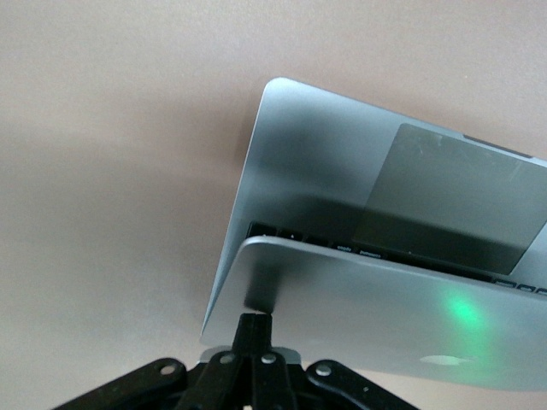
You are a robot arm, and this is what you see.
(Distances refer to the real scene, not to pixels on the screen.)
Tell me how far it is between the spot at pixel x=391, y=241 and the spot at pixel x=27, y=137. Reply in plain English. -> It comes to 9.5 inches.
how far apart the spot at pixel x=107, y=173 and the spot at pixel x=214, y=340
Reply in plain English. -> roughly 5.9 inches
How far is the spot at pixel x=107, y=173 from me, looking through this camera? Reply in plain English. -> Close to 8.1 inches.
What's the depth to the spot at pixel x=391, y=241? Reply in plain English. -> Its depth is about 9.2 inches.
depth from camera for the spot at pixel x=214, y=340
Reply in plain English. -> The spot at pixel x=214, y=340 sits about 10.4 inches away.
Estimate the camera's range to the spot at pixel x=27, y=137. Reply in plain English. -> The camera is 7.7 inches from the spot at pixel x=27, y=137.
What is the distance between the spot at pixel x=393, y=302 and the spot at pixel x=370, y=211, measured point to point? Reply in plain English. -> Best guess: 2.6 inches.
